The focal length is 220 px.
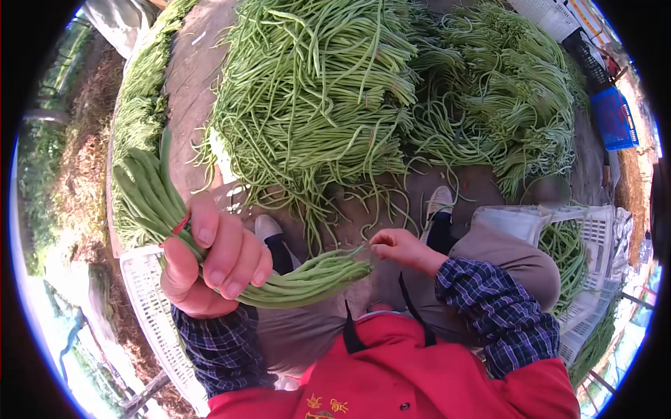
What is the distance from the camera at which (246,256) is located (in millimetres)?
134

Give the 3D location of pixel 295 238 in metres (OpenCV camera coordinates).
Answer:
(-0.140, 0.088, 0.683)

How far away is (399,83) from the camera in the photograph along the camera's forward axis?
445 mm

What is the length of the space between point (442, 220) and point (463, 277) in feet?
1.085

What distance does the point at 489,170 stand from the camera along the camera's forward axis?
2.049ft

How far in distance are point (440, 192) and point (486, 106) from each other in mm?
358

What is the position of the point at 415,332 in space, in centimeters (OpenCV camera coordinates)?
(13.4, 21.2, 31.9)

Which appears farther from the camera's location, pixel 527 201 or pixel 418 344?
pixel 527 201

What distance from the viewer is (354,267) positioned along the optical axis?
0.300m

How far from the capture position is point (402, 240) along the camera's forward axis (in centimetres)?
38.0

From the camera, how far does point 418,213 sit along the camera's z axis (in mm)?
645

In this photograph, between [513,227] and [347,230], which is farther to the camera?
[347,230]

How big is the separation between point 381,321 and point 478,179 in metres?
0.590

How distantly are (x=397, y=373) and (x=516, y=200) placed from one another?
82.4 centimetres

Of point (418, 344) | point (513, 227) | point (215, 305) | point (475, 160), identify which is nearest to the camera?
point (215, 305)

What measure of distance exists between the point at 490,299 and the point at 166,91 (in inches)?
58.86

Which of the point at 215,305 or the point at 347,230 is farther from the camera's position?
the point at 347,230

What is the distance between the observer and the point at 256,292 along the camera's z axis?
14.8 cm

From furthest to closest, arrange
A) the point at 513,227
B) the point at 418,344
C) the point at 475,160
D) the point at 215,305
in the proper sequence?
1. the point at 475,160
2. the point at 513,227
3. the point at 418,344
4. the point at 215,305

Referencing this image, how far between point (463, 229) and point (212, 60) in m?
1.304

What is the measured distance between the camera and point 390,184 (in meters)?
0.645

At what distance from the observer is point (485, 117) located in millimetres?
589

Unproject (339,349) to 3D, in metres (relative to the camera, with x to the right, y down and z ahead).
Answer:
(0.002, 0.253, 0.337)
